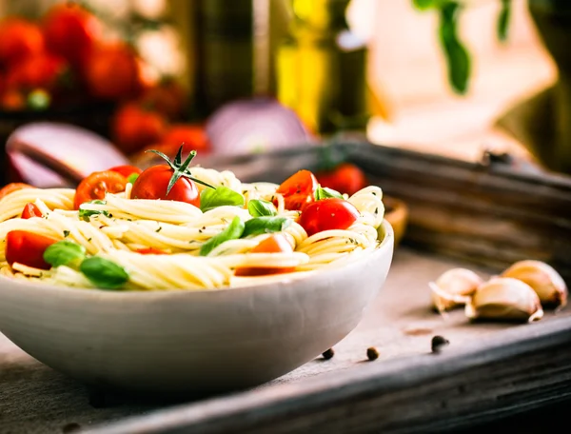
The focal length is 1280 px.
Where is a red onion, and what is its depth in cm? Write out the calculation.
Location: (59, 153)
Edges: (6, 150), (127, 159)
Size in pixels = sqrt((127 - 6)**2 + (159 - 150)**2) = 121 px
Real size ~ 7.2 cm
Distance = focal length * real size / size in pixels = 1280 * 7.2 / 121 = 76.2 cm
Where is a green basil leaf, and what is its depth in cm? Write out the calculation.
Location: (265, 226)
Edges: (244, 228), (290, 221)
Size in pixels = sqrt((290 - 244)**2 + (228 - 221)**2) = 47 px
Real size ~ 1.7 cm
Distance = focal length * real size / size in pixels = 1280 * 1.7 / 47 = 46.3 cm
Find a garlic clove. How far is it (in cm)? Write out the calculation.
Location: (504, 301)
Edges: (466, 304), (540, 302)
Size in pixels = sqrt((540 - 466)**2 + (304 - 302)**2) = 74 px
Real size ~ 3.1 cm
Distance = focal length * real size / size in pixels = 1280 * 3.1 / 74 = 53.6 cm
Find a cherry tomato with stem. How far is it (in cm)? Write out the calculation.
Location: (168, 181)
Edges: (133, 184), (211, 186)
Size in pixels = sqrt((211 - 133)**2 + (186 - 184)**2) = 78 px
Real size ~ 2.9 cm
Distance = focal length * real size / size in pixels = 1280 * 2.9 / 78 = 47.6 cm
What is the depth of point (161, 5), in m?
1.08
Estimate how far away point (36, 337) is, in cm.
44.5
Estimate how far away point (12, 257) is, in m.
0.45
